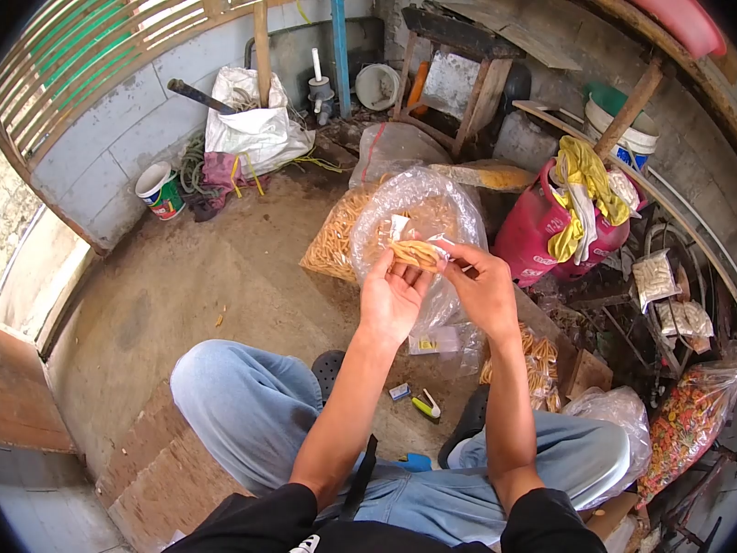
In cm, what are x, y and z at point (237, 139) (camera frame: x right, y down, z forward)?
(-49.3, -51.9, 89.3)

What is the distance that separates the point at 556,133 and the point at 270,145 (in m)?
1.11

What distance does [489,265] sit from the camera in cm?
30.0

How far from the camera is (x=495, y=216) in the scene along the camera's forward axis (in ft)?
3.01

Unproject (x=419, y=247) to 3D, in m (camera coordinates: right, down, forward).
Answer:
(0.066, -0.038, 0.363)

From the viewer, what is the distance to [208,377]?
0.27 m

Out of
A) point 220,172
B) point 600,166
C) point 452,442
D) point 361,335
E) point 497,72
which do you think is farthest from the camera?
point 220,172

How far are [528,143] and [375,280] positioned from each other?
1009 millimetres

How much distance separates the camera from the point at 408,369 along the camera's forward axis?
0.76m

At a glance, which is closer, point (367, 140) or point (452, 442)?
point (452, 442)

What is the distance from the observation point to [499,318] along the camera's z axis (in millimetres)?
289

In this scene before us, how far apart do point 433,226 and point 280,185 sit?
2.106 ft

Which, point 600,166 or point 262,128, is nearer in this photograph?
point 600,166

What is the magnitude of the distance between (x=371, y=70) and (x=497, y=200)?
970 millimetres

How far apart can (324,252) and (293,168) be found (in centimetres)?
50.8

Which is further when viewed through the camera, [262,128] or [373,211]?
[262,128]

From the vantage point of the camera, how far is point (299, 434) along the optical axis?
0.35 meters

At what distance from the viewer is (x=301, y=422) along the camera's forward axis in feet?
1.18

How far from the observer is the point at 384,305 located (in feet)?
1.09

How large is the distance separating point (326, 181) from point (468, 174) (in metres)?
0.56

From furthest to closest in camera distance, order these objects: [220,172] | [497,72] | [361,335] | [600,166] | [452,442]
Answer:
1. [220,172]
2. [497,72]
3. [452,442]
4. [600,166]
5. [361,335]

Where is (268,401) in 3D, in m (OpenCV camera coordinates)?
(-0.128, 0.157, 0.318)

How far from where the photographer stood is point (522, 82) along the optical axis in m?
0.84
